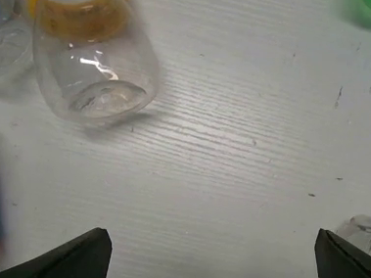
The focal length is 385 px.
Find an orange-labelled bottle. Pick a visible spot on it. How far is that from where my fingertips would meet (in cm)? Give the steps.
Where the fingertips would meet: at (211, 239), depth ≈ 14.9 cm
Orange-labelled bottle: at (86, 43), depth ≈ 23.1 cm
Ahead = object depth - fingertip depth = 23.1 - 14.9 = 8.2 cm
Right of the fingertips ≈ -8.0 cm
Down from the fingertips ≈ -10.9 cm
Distance = √(ahead² + right² + down²) = √(8.2² + (-8.0)² + (-10.9)²) = 15.8 cm
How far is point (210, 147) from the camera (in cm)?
25.5
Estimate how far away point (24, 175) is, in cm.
24.9
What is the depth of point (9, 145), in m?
0.25
